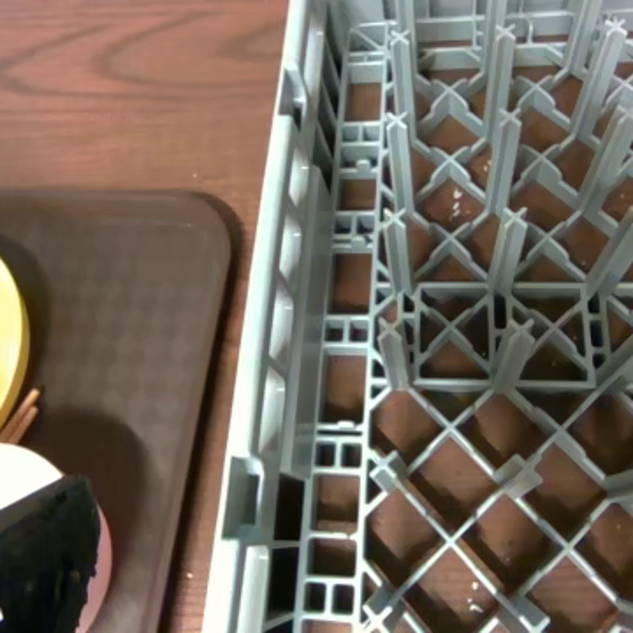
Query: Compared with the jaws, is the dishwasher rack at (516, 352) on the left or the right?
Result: Confirmed: right.
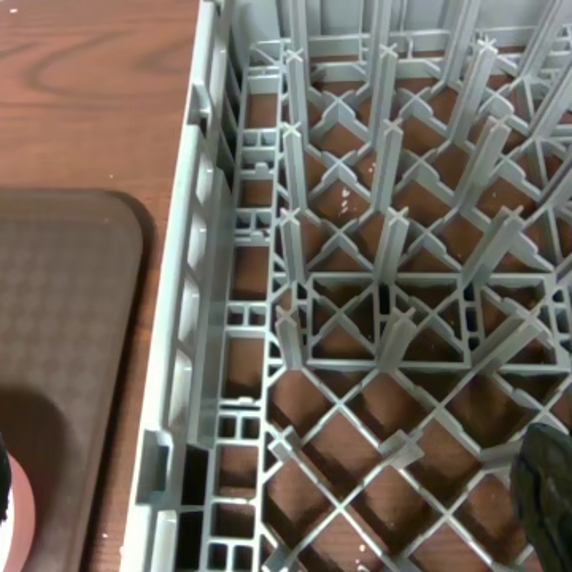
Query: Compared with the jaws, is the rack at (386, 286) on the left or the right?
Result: Confirmed: right.
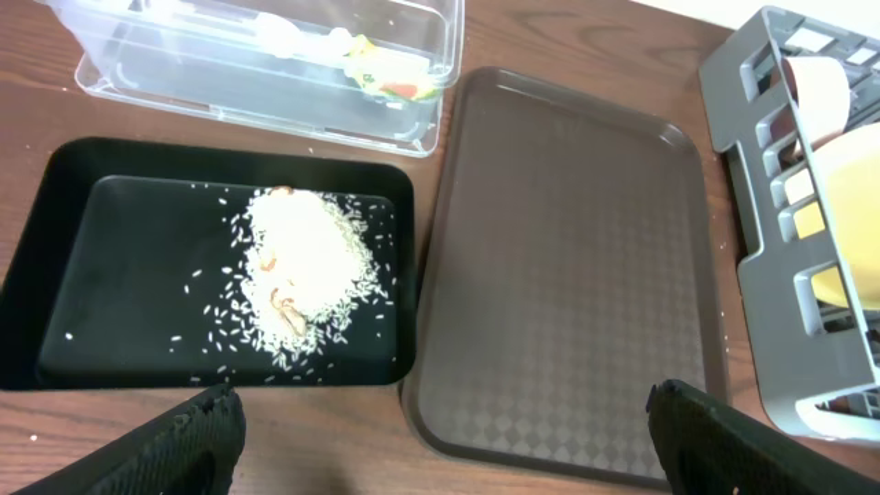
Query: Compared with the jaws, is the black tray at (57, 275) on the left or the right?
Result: Confirmed: left.
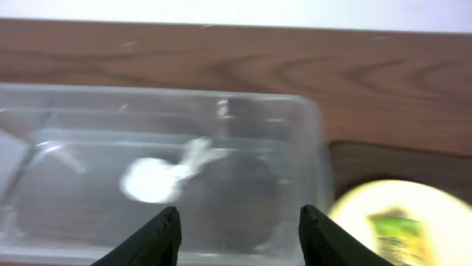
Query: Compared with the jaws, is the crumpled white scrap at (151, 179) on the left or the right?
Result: Confirmed: left.
